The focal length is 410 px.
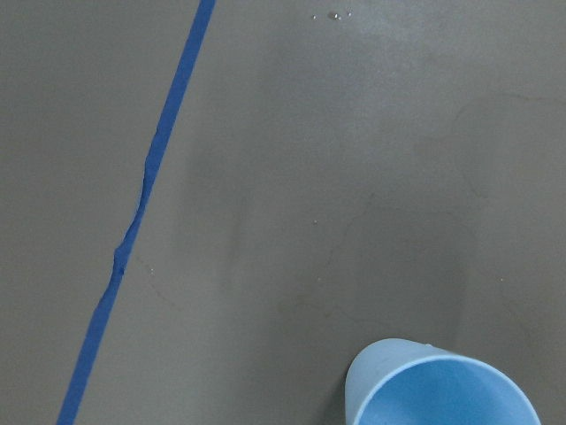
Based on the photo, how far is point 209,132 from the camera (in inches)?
9.67

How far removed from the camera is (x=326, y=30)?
0.253 m

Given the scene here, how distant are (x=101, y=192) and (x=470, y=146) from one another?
0.733ft

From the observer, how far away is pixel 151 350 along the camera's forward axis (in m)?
0.233

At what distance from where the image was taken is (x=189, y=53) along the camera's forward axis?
0.821 feet

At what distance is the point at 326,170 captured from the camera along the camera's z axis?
0.245 m

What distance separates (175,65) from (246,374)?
189 mm

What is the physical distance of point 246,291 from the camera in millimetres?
237

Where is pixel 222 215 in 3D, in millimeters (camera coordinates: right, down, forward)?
(-36, 3, 241)

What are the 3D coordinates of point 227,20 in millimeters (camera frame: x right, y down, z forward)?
(-34, -118, 253)

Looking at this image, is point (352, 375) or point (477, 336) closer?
point (352, 375)

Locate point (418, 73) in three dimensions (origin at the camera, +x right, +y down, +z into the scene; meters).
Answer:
(0.084, -0.085, 0.252)

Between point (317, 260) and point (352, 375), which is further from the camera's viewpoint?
point (317, 260)

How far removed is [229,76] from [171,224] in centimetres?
9.6

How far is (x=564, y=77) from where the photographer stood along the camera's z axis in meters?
0.253

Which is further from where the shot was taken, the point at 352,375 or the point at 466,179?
the point at 466,179

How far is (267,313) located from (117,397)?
96 millimetres

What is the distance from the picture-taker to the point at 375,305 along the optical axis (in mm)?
238

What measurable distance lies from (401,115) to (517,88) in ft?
0.248

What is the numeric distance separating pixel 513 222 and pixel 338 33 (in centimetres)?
15.7

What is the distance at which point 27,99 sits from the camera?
245 mm
